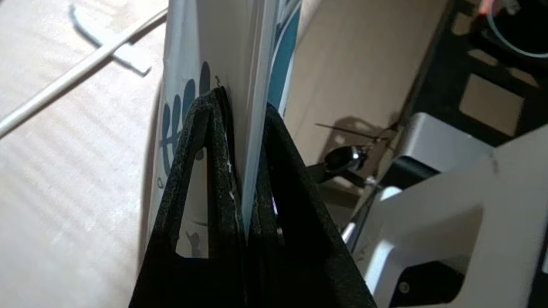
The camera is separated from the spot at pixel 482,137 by 0.522m.
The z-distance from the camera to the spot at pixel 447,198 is 0.355m.
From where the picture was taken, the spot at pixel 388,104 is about 1.263m away.
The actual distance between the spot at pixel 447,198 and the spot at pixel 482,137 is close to 0.194m.
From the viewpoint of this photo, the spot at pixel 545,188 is 0.262m away.
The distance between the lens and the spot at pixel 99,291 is 0.299m.
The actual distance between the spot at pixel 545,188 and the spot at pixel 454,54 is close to 0.319m.
